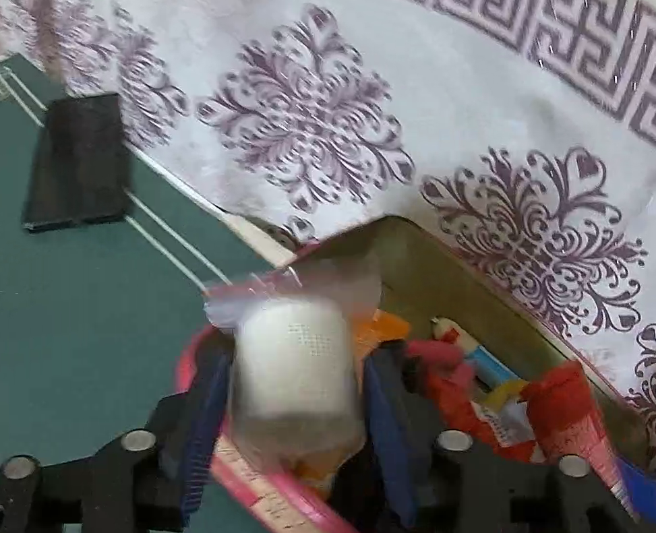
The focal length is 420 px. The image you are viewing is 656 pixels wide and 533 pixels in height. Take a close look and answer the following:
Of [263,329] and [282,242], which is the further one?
[282,242]

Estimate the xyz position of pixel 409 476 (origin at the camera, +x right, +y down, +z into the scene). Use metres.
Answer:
(0.016, 0.040, 0.072)

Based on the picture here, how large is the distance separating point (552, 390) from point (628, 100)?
11.0cm

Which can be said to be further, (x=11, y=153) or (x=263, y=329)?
(x=11, y=153)

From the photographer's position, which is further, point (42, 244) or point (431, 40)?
point (42, 244)

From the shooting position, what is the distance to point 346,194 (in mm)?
279

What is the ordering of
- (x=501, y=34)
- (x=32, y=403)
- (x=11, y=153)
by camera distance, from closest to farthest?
(x=501, y=34), (x=32, y=403), (x=11, y=153)

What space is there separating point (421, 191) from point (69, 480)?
0.719 feet

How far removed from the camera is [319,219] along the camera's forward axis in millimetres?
303

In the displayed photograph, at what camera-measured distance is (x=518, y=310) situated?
0.242 m

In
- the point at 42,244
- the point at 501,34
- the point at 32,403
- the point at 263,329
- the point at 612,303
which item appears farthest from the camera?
the point at 42,244

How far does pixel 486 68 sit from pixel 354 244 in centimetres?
12.5

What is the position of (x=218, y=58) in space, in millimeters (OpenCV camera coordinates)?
(-63, -122, 215)

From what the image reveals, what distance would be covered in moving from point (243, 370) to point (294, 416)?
21 millimetres

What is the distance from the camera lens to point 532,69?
146 millimetres

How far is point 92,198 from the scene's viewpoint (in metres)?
0.255

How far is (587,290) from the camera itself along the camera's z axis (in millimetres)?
207

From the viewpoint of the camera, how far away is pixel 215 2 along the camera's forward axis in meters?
0.189

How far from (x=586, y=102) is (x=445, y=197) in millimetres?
102

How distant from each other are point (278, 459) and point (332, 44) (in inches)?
8.00

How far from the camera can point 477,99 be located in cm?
17.5

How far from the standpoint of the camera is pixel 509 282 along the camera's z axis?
235 millimetres

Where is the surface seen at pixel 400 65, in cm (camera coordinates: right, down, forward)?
(3.9, -10.3, 19.4)
